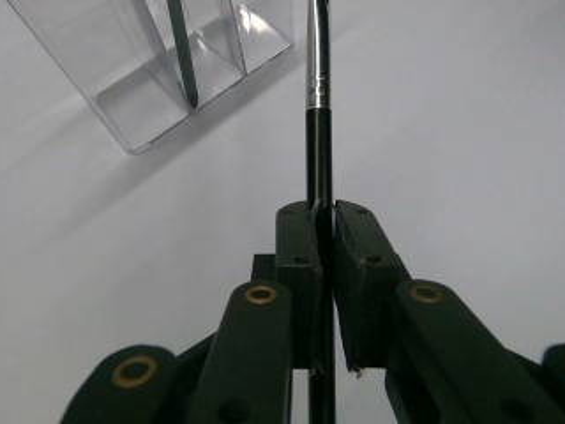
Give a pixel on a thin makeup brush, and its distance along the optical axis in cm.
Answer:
[315, 133], 9.3 cm

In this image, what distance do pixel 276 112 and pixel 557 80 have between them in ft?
0.536

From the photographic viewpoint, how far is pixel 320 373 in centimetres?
8.7

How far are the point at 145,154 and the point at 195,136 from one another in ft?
0.098

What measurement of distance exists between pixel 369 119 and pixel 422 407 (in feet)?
0.584

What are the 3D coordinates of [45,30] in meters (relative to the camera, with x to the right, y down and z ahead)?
(-0.089, -0.068, 0.143)

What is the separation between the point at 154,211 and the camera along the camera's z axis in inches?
8.01

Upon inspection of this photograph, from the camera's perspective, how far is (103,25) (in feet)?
0.510

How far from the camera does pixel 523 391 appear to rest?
0.048 metres

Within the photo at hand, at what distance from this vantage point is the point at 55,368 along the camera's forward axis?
17.3 centimetres

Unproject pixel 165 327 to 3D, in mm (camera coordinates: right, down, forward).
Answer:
(-54, 53, 177)

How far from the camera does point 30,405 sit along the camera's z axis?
0.167 m

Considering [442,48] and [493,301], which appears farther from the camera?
[442,48]

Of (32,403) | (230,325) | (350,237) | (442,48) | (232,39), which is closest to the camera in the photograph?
(230,325)

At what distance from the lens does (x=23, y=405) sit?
16.7 cm

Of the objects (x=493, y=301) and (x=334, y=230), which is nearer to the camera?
(x=334, y=230)

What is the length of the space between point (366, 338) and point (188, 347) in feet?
0.386

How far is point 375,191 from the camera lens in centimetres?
19.8
